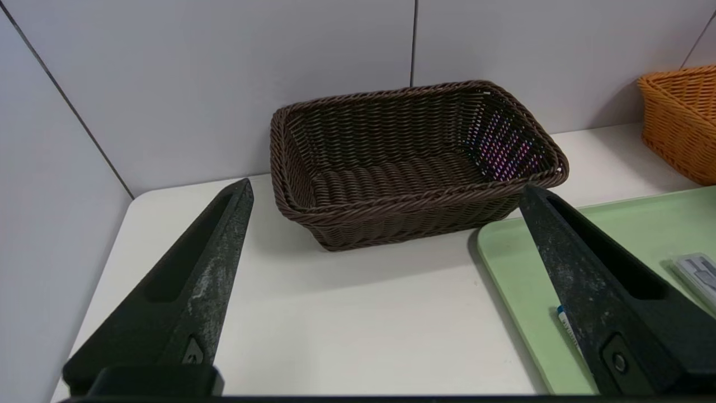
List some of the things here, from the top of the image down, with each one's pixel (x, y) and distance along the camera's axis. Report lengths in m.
orange wicker basket: [679, 127], 0.461 m
dark brown wicker basket: [358, 170], 0.504 m
light green tray: [656, 230], 0.416 m

